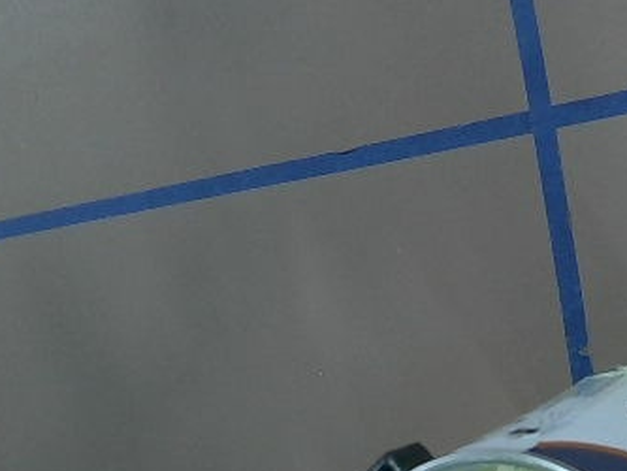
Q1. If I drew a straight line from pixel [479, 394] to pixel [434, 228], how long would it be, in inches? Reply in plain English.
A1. Looks like 3.1 in.

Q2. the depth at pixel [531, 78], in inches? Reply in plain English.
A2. 14.7 in, roughly.

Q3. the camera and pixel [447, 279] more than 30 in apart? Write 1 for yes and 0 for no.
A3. 0

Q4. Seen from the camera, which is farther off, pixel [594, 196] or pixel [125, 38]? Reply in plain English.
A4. Pixel [125, 38] is further away.

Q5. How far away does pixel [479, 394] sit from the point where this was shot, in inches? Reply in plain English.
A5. Depth: 15.3 in.

